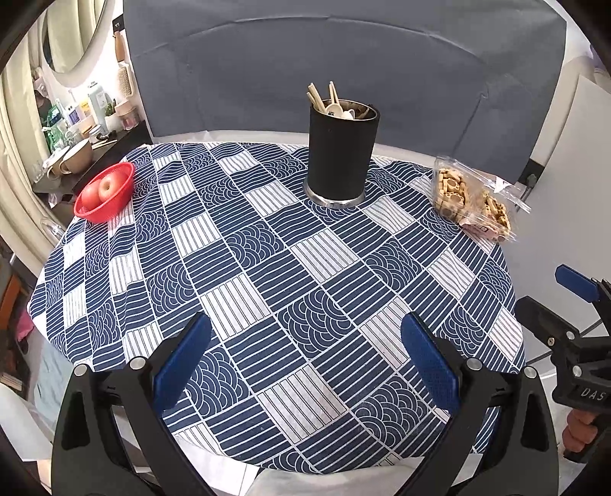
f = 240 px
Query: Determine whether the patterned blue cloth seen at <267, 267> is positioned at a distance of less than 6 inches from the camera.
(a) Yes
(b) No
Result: (b) No
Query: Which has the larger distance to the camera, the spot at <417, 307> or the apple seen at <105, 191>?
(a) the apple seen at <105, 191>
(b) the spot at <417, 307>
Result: (a) the apple seen at <105, 191>
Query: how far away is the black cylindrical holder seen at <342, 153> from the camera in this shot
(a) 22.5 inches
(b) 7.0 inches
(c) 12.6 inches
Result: (c) 12.6 inches
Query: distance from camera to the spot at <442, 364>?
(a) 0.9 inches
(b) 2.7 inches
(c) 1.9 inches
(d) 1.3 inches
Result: (b) 2.7 inches
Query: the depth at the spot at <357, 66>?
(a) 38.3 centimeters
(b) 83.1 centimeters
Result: (a) 38.3 centimeters
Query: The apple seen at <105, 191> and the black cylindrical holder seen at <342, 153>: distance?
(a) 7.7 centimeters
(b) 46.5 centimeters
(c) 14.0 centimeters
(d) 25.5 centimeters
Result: (b) 46.5 centimeters
